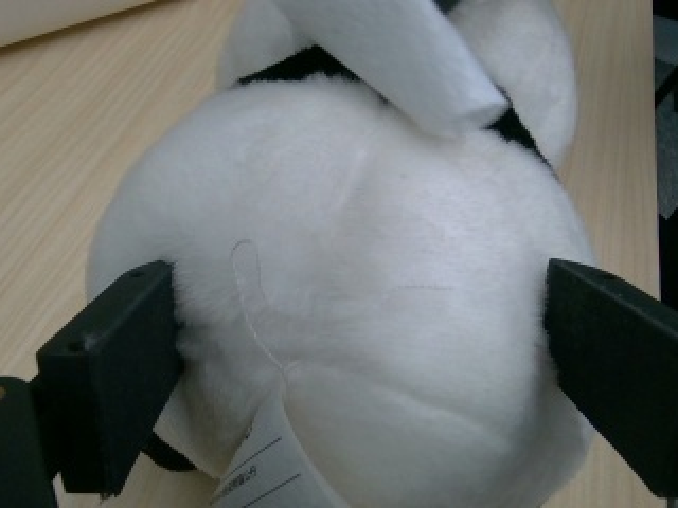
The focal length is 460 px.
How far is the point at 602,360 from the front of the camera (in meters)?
0.074

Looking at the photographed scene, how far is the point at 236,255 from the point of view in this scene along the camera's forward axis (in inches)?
3.08

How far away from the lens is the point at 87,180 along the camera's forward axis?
0.231 meters

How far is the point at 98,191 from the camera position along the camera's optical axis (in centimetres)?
22.9

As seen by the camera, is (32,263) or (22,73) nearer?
(32,263)

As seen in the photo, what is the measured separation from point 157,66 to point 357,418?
0.271 m

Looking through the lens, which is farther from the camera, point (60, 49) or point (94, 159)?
point (60, 49)

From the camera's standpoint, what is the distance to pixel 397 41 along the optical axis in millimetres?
93

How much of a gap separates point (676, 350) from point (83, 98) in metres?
0.292

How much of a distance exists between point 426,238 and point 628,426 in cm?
4.2

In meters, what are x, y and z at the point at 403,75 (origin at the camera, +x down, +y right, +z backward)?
(-0.037, 0.013, -0.095)

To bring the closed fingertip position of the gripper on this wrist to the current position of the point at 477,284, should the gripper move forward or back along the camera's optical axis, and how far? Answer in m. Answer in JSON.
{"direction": "back", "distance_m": 0.035}

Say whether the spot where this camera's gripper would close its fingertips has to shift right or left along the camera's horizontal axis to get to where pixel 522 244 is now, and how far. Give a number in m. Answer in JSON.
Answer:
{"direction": "right", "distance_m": 0.029}

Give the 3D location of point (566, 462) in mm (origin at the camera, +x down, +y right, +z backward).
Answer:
(39, 43, -88)

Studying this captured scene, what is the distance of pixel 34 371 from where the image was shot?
185mm

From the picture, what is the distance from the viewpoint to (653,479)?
66mm

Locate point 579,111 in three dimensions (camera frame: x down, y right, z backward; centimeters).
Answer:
(-8.8, 14.7, -28.6)

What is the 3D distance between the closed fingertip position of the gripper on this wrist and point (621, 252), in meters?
0.187

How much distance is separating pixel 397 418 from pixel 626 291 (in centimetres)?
4.1

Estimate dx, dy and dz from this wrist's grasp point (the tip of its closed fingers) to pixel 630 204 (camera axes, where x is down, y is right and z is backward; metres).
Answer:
(-0.035, 0.153, -0.141)

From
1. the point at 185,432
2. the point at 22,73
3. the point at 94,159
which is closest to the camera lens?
the point at 185,432

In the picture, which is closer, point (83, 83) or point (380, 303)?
point (380, 303)

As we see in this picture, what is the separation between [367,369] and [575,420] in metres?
0.045

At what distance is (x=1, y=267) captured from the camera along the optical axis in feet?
0.673

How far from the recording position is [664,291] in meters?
0.359

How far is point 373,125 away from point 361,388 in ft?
0.159

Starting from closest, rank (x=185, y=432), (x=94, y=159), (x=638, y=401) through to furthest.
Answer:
(x=638, y=401) → (x=185, y=432) → (x=94, y=159)
